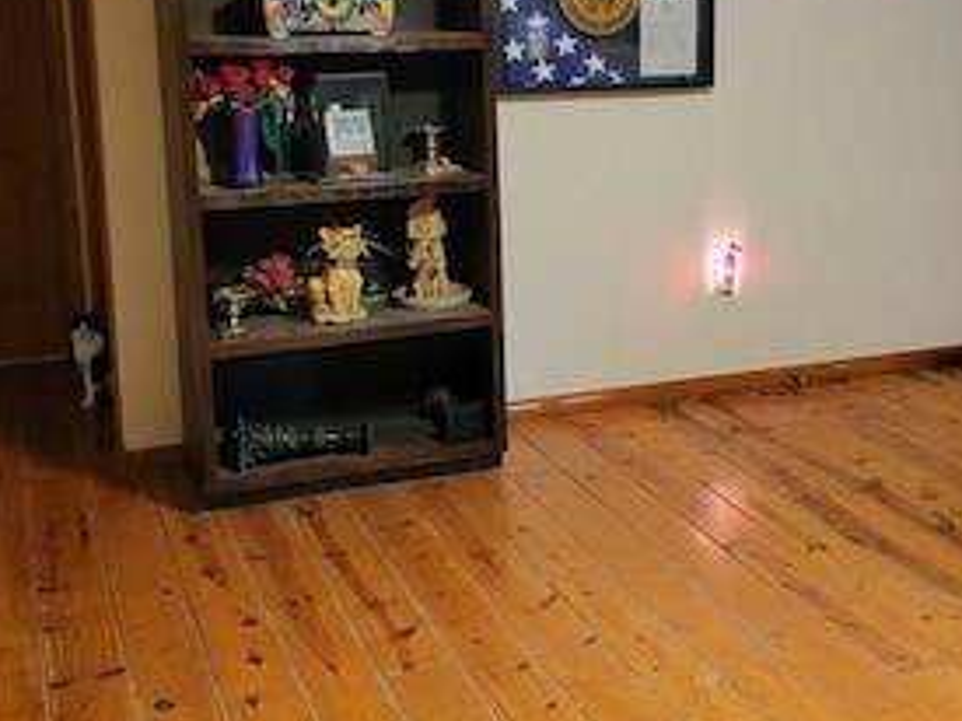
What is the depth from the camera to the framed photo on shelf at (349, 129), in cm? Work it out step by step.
Edges: (349, 71), (349, 173)
Actual size across the view: about 29.7 cm
Size in the image = 173 - 71 = 102 px
Focal length: about 1470 px
Depth = focal length * actual size / size in the image = 1470 * 29.7 / 102 = 428.0 cm
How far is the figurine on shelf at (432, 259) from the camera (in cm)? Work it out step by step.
Edges: (433, 197), (433, 308)
Actual size across the view: about 33.7 cm
Size in the image = 308 - 197 = 111 px
Depth = focal length * actual size / size in the image = 1470 * 33.7 / 111 = 446.3 cm
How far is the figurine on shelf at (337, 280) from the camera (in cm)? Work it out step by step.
Edges: (337, 224), (335, 324)
Actual size across the view: about 29.3 cm
Size in the image = sqrt((337 - 335)^2 + (324 - 224)^2) = 100 px
Depth = focal length * actual size / size in the image = 1470 * 29.3 / 100 = 430.7 cm
